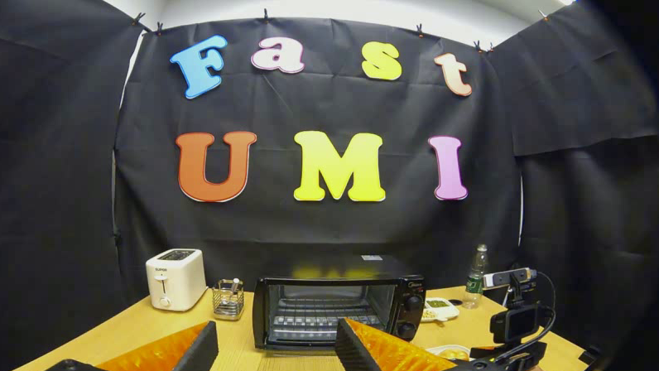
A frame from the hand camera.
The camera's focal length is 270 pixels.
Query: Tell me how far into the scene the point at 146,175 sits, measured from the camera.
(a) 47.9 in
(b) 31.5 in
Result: (b) 31.5 in
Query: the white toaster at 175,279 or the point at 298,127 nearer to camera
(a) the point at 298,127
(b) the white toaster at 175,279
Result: (b) the white toaster at 175,279
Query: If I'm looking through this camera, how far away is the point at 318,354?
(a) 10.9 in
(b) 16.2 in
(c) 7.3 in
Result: (b) 16.2 in
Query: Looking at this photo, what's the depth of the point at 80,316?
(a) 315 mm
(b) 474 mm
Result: (b) 474 mm
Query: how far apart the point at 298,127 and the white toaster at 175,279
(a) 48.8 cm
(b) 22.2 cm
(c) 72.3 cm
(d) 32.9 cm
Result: (c) 72.3 cm
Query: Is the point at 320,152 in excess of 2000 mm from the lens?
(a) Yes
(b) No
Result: (b) No
